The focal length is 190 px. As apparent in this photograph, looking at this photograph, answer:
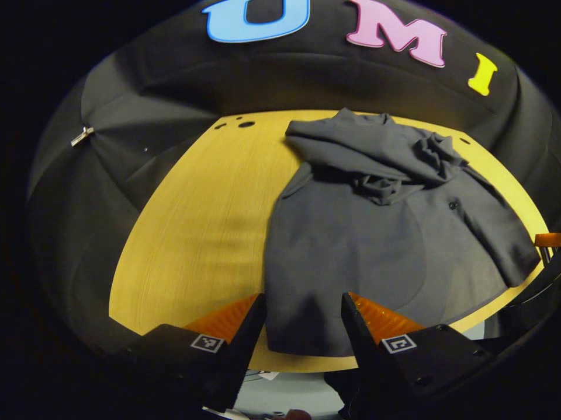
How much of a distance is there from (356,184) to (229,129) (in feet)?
1.46

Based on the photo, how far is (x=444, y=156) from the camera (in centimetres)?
22.2

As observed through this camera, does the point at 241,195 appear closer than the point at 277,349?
No

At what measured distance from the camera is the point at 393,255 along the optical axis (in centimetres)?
19.1

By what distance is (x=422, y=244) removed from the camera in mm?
191

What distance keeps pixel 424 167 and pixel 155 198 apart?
0.50 metres

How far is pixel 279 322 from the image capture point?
0.16 metres

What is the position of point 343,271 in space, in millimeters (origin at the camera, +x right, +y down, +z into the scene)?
(69, 79, 191)

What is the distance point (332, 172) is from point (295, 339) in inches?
10.46

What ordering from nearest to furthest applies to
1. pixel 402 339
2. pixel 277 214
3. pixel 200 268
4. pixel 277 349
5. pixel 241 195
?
1. pixel 402 339
2. pixel 277 349
3. pixel 200 268
4. pixel 277 214
5. pixel 241 195

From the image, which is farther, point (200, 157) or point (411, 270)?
point (200, 157)

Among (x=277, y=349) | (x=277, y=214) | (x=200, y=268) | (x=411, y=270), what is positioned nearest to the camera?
(x=277, y=349)

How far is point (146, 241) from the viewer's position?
9.92 inches

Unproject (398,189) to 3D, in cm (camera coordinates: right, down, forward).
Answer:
(17.5, -3.6, 23.9)

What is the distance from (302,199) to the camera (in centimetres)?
27.9

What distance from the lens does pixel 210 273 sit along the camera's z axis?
8.23 inches

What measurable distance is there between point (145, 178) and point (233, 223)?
0.56 metres

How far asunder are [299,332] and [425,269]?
6.78 inches

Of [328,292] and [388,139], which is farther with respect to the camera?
[388,139]

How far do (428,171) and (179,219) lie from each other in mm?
417

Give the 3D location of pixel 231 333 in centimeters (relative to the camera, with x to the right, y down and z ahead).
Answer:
(-3.0, 7.6, 7.9)

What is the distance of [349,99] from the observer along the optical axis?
1.676 feet

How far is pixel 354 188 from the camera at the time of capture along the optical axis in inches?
10.78
